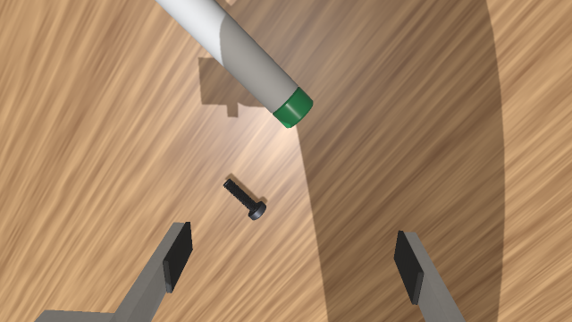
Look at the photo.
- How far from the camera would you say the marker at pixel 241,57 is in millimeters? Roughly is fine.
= 150
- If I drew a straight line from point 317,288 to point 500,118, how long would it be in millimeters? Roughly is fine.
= 145
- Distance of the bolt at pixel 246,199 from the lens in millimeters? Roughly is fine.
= 188
